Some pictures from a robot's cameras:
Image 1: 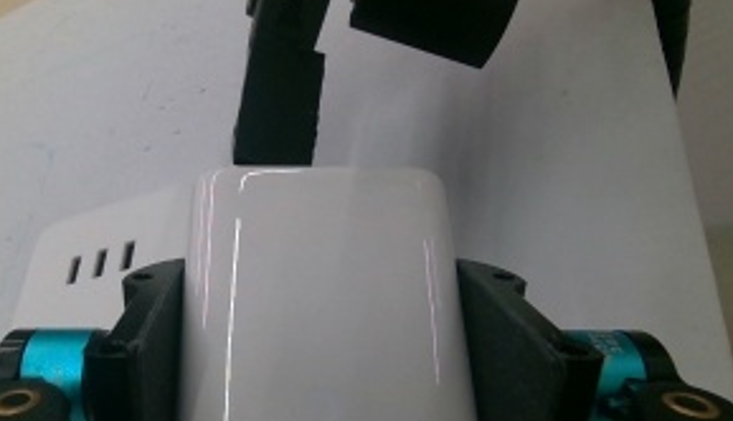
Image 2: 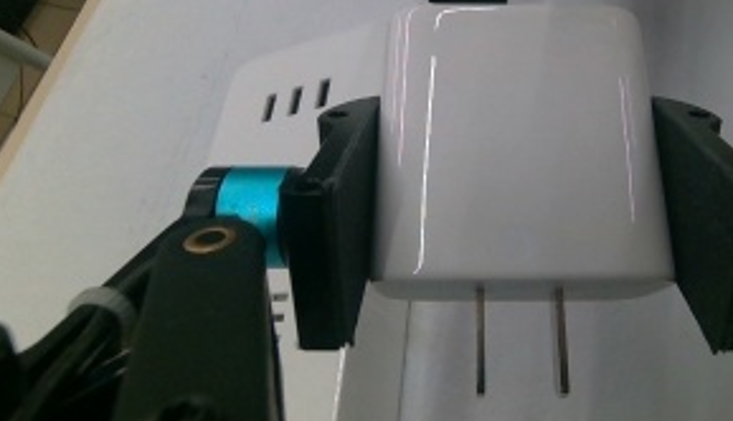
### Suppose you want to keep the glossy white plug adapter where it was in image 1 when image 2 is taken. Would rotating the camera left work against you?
yes

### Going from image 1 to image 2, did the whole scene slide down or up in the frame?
up

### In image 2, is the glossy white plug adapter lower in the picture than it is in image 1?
no

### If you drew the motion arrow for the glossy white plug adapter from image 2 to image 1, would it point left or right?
left

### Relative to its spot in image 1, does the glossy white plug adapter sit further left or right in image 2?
right

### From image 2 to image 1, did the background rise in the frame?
no

